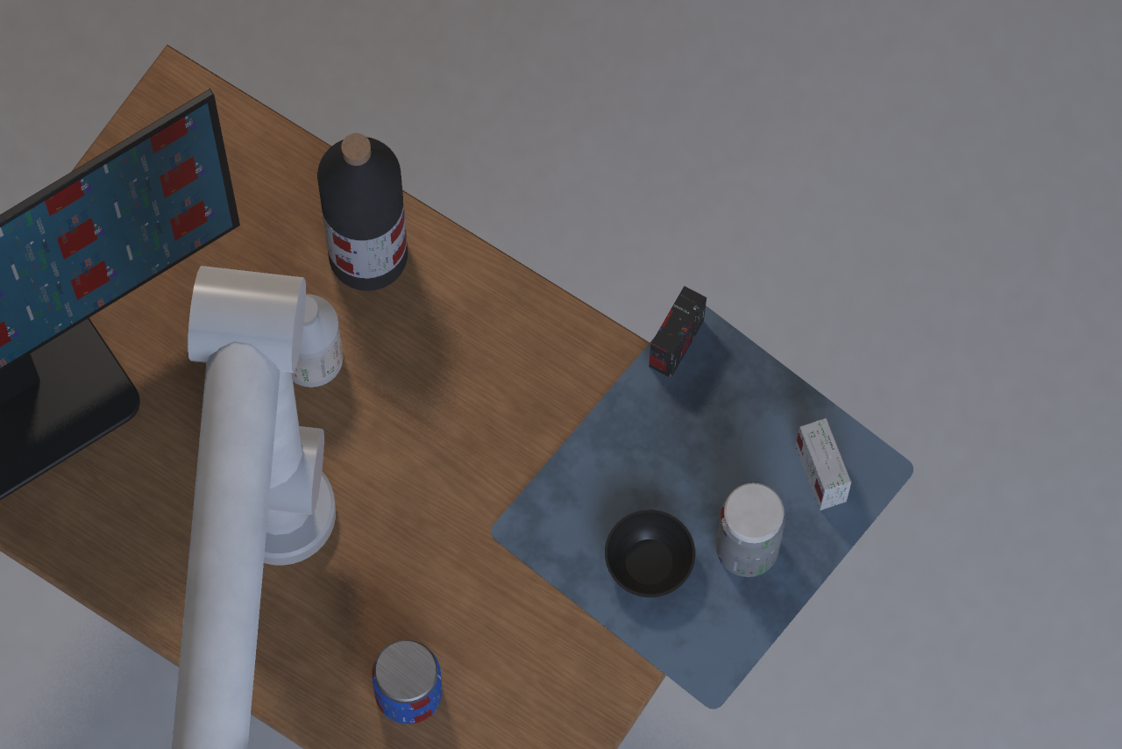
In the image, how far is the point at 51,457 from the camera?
4.149 metres

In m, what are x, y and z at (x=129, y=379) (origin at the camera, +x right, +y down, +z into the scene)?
(-0.472, 0.005, 4.180)

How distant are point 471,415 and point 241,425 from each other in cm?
64.7

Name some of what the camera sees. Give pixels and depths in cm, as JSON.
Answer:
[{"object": "jar", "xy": [407, 681], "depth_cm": 398.3}, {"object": "bottle", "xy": [363, 212], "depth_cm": 400.4}]

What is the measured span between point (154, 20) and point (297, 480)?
4.781ft

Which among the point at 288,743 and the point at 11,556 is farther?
the point at 288,743

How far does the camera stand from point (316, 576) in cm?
411.8

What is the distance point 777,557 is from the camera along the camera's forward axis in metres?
4.117

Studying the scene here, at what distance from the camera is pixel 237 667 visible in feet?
11.587

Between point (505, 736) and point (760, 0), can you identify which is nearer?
point (505, 736)

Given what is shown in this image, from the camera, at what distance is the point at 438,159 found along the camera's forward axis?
16.977 ft

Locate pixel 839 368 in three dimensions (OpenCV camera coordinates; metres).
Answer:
(0.370, -0.008, 5.081)

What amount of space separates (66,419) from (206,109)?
0.517m

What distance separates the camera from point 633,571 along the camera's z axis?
4.116 m

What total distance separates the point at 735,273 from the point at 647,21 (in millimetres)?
385

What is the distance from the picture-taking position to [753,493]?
4.006 metres

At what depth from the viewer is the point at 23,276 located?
12.721 ft

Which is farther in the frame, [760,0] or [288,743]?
[760,0]
